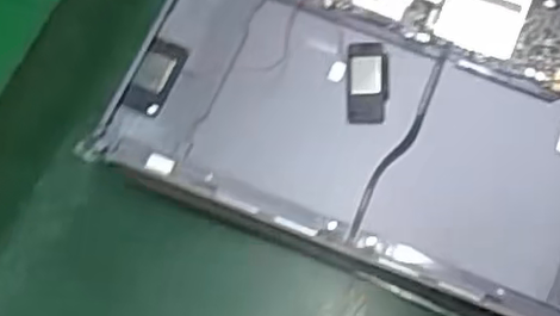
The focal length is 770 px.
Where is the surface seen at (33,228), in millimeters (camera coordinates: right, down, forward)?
(-115, 32, 399)

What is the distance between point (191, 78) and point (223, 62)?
0.056 feet

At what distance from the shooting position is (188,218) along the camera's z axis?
38.5cm

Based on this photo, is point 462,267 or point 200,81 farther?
point 200,81

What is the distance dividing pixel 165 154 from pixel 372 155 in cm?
9.6

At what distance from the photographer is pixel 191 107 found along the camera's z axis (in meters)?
0.377

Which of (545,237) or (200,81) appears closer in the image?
(545,237)

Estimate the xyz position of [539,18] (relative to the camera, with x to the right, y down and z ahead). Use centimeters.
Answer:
(12.8, -6.9, 36.5)

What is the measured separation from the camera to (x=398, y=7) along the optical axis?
1.232ft

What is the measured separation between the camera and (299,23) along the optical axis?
38.2 centimetres

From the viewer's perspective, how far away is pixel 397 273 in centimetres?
34.0

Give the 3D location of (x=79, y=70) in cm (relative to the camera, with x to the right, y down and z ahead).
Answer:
(-10.0, -4.5, 41.4)

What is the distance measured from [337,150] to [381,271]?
0.062 meters

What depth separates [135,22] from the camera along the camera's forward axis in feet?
1.393

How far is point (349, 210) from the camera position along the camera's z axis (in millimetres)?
356

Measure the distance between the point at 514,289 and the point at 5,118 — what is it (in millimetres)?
261

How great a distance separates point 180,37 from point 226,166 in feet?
0.224

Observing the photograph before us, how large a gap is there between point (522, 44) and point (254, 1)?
13.4 cm

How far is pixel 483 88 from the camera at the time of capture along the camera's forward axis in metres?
0.365

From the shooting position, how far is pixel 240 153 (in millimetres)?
371

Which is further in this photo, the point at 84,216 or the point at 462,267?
the point at 84,216
